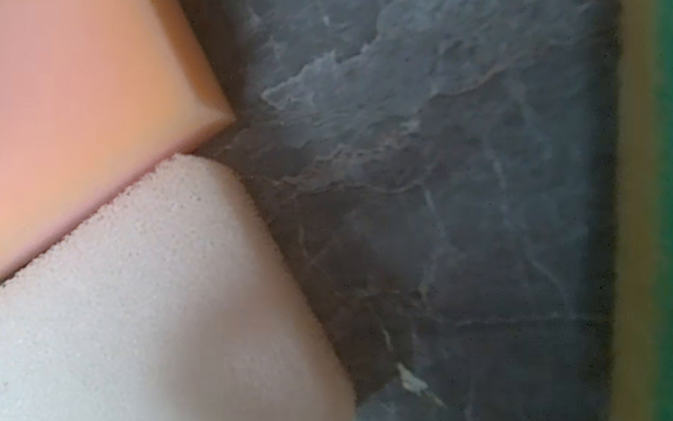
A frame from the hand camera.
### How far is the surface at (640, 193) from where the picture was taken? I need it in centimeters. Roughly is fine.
approximately 11cm

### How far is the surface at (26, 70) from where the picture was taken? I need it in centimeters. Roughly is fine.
approximately 10cm

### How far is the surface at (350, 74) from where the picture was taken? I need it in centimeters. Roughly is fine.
approximately 13cm

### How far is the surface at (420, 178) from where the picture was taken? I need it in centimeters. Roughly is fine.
approximately 12cm

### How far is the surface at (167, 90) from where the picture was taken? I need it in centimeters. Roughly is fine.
approximately 10cm

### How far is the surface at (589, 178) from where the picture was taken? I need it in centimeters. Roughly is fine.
approximately 12cm

